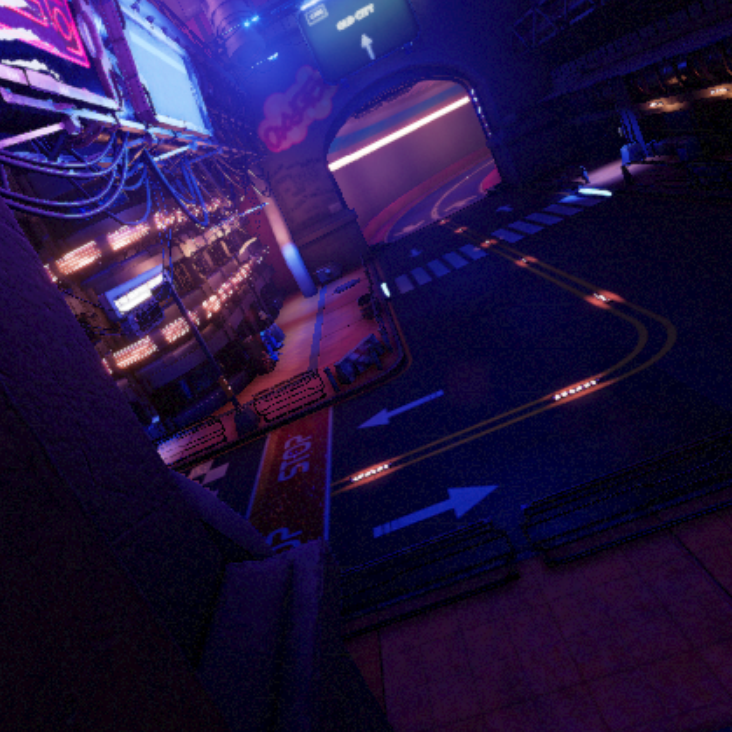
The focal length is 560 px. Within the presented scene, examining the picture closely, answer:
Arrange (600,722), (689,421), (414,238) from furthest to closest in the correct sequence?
(414,238)
(689,421)
(600,722)

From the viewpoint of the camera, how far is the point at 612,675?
7.98 meters

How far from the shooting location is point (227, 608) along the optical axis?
15.9 ft

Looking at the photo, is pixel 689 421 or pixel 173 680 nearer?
pixel 173 680

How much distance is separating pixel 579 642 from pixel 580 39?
119 ft

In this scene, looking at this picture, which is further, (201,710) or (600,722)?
(600,722)

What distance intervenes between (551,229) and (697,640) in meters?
24.5

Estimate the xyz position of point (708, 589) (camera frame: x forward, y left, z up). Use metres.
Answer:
(8.54, -4.60, -3.01)

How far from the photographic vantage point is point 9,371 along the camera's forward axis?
345 centimetres

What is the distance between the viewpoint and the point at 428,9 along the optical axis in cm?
3926

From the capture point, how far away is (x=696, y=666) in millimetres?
7696

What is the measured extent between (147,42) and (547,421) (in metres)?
15.0

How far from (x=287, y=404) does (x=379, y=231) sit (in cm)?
3984

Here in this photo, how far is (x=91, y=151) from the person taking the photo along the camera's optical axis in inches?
644

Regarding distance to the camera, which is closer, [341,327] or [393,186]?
[341,327]

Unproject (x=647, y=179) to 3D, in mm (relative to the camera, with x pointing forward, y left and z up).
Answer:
(29292, -13794, 9447)

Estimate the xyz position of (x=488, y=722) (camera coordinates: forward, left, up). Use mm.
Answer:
(8033, -1554, -4699)

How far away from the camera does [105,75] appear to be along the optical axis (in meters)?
10.8

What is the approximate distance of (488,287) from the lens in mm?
25510

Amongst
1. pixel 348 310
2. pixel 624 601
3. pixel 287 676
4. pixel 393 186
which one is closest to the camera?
pixel 287 676

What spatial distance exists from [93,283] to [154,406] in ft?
20.4

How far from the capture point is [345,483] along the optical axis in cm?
1554

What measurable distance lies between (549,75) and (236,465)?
37.3m
